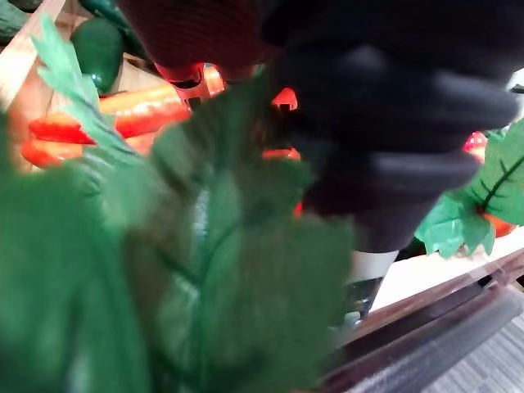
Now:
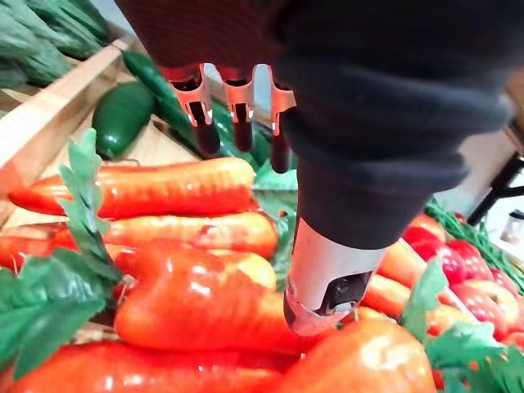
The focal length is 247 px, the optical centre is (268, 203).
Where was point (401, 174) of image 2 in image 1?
moved
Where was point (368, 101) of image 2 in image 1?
on the gripper
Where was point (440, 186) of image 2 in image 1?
on the gripper
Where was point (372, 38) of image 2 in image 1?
on the gripper
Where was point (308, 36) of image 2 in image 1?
on the gripper
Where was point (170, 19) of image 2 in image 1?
on the gripper
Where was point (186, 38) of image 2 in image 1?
on the gripper
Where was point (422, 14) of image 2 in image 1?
on the gripper
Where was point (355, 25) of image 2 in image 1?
on the gripper
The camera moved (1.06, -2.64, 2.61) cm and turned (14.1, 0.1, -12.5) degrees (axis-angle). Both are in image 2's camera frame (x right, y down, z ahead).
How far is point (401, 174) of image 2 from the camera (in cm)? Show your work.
Same point in image 1: it moved, so can't triangulate
Estimated depth ≈ 5.3 cm
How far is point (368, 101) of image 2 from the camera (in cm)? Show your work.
Same point in image 1: it moves with the camera, so can't triangulate
Estimated depth ≈ 4.7 cm
